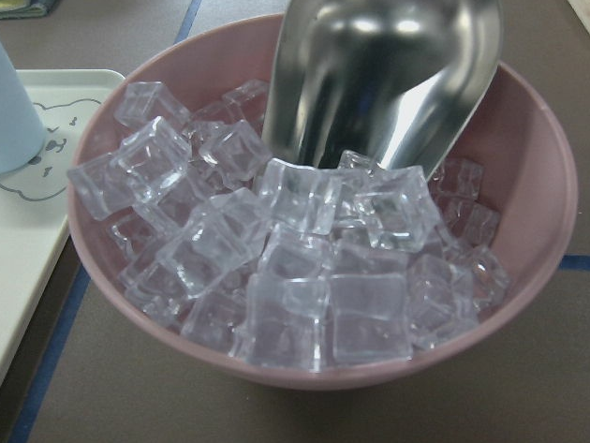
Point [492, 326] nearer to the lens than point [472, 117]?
yes
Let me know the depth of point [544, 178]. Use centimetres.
18 centimeters
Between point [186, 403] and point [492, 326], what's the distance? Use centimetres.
15 centimeters
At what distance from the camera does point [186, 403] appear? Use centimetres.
22 centimeters
